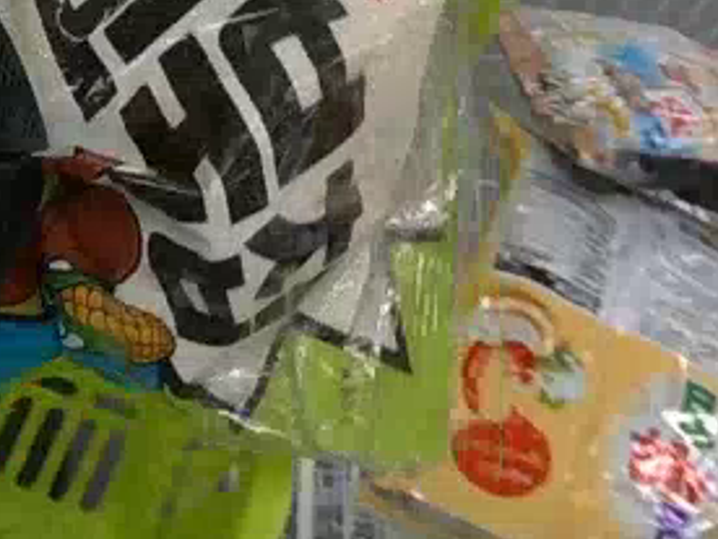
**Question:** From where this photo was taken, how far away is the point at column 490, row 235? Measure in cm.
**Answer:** Maybe 50.2 centimetres.

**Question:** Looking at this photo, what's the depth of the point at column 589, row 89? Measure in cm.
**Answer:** The point at column 589, row 89 sits about 52.0 centimetres away.

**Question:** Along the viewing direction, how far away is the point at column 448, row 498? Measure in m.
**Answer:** Close to 0.452 metres.

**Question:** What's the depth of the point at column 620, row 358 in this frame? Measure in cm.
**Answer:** 48.2 centimetres, roughly.

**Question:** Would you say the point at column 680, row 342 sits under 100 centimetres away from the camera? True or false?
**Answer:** True.

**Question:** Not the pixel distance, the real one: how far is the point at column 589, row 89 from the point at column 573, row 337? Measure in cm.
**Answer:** Just about 13.2 centimetres.

